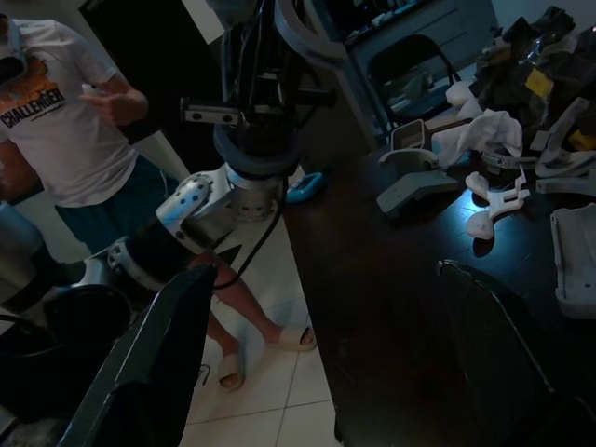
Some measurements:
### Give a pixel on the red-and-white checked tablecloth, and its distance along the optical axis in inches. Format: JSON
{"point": null, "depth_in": null}

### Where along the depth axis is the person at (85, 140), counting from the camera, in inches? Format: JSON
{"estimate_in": 44.7}

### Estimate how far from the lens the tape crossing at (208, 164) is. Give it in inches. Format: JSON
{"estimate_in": null}

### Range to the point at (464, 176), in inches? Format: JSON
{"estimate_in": 16.4}

